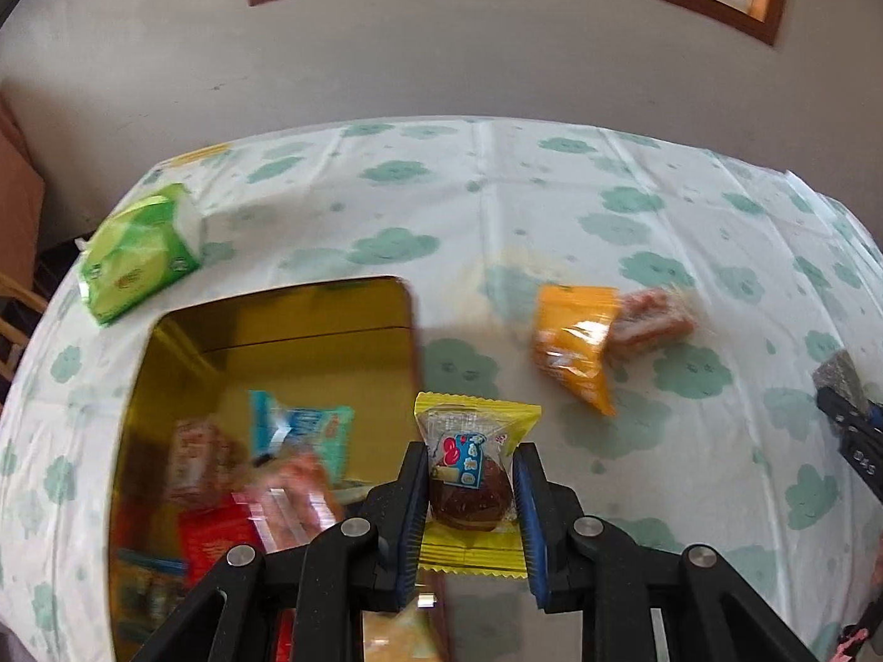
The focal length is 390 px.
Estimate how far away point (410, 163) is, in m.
0.358
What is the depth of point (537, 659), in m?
0.142
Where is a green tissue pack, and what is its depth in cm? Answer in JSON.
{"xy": [164, 240], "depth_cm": 23.7}
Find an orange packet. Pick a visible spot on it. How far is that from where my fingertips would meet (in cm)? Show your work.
Where the fingertips would meet: pixel (472, 456), depth ≈ 13.1 cm
Orange packet: pixel (574, 319), depth ≈ 20.0 cm
Ahead = object depth - fingertip depth = 20.0 - 13.1 = 6.9 cm
Right of the fingertips ≈ 5.4 cm
Down from the fingertips ≈ -5.5 cm
Straight-line distance = √(ahead² + right² + down²) = √(6.9² + 5.4² + (-5.5)²) = 10.3 cm
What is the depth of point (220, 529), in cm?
15.6
